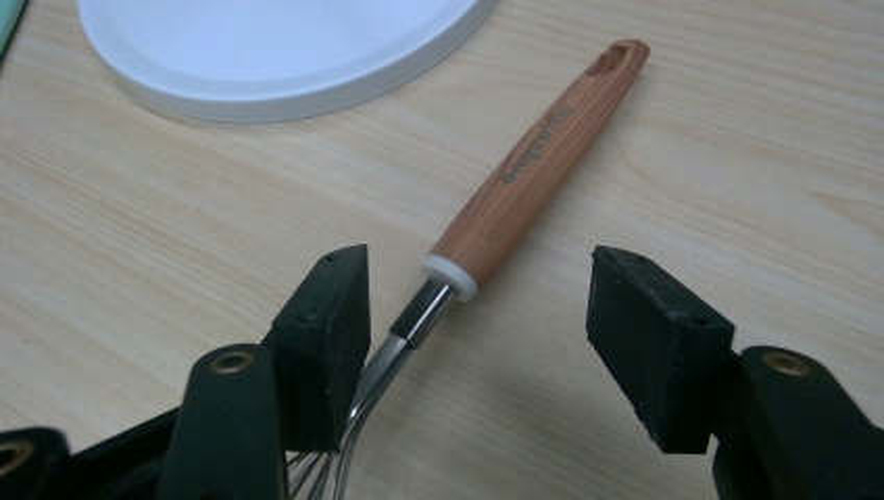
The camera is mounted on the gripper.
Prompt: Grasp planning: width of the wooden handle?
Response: 0.017 meters

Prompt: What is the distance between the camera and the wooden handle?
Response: 0.133 meters

